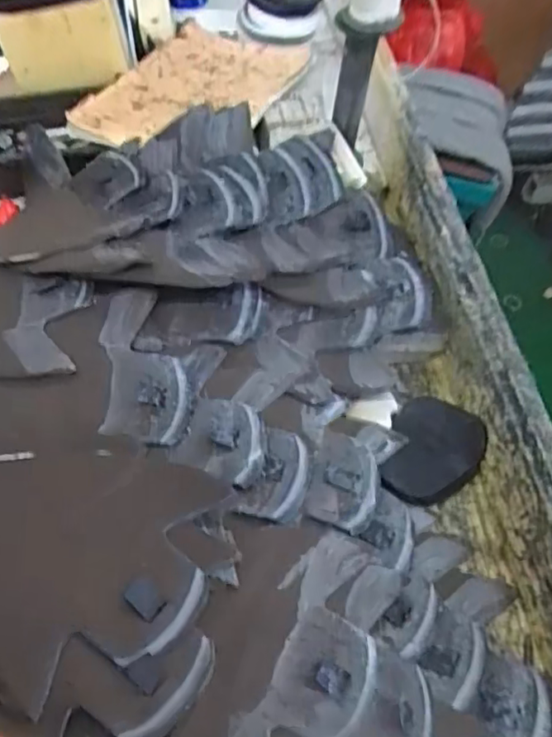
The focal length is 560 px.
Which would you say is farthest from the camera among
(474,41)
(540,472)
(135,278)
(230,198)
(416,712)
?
(474,41)

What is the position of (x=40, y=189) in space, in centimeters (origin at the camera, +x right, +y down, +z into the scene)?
(-27.2, -18.8, 68.1)

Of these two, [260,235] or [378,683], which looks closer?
[378,683]

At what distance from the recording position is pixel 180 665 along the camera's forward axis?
339 millimetres

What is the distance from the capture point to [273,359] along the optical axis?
55.4 cm

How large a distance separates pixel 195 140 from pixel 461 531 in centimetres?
48.6

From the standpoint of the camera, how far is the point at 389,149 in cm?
80.4

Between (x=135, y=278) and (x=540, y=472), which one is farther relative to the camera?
(x=135, y=278)

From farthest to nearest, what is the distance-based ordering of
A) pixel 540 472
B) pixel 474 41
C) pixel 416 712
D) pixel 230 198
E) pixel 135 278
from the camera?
1. pixel 474 41
2. pixel 230 198
3. pixel 135 278
4. pixel 540 472
5. pixel 416 712

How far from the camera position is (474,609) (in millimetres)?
453

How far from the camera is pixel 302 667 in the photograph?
355 mm

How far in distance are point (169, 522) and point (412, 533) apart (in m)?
0.213

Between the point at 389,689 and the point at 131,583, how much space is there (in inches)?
7.65

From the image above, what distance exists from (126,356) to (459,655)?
1.229 feet

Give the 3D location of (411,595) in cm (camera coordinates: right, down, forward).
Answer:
(10.8, 18.5, 43.8)

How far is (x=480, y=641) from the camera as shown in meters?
0.430

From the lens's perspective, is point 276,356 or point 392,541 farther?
point 276,356

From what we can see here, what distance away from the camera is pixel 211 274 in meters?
0.544

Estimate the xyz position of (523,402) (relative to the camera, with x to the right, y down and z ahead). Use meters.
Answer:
(0.198, 0.039, 0.503)

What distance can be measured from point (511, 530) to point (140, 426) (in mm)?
326

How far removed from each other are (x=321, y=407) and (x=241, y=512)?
0.480 ft

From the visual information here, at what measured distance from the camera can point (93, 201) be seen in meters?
0.628

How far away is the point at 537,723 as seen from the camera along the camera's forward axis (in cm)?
37.5
